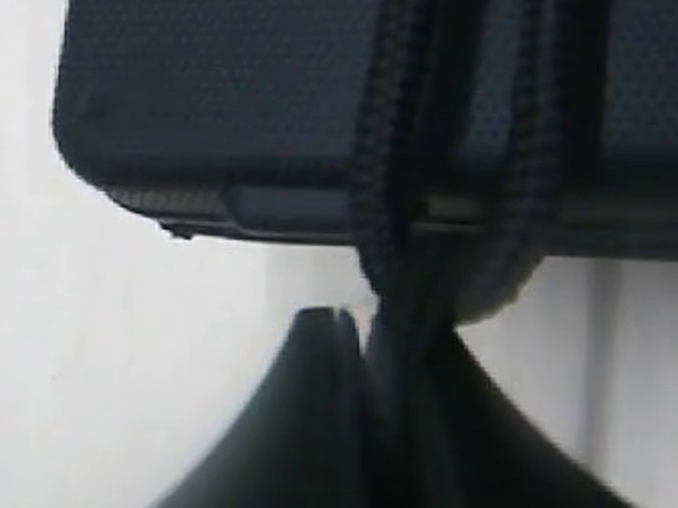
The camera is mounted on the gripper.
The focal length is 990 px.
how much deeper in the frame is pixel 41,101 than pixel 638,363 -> It's 48 mm farther away.
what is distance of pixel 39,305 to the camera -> Depth: 279 mm.
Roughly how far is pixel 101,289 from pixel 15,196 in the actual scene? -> 37 mm or so.
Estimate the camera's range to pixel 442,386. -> Its depth is about 94 mm.
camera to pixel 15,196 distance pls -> It's roughly 278 mm from the lens.
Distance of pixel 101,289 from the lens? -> Pixel 101,289 sits about 271 mm away.
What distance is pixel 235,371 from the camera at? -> It's about 260 mm away.
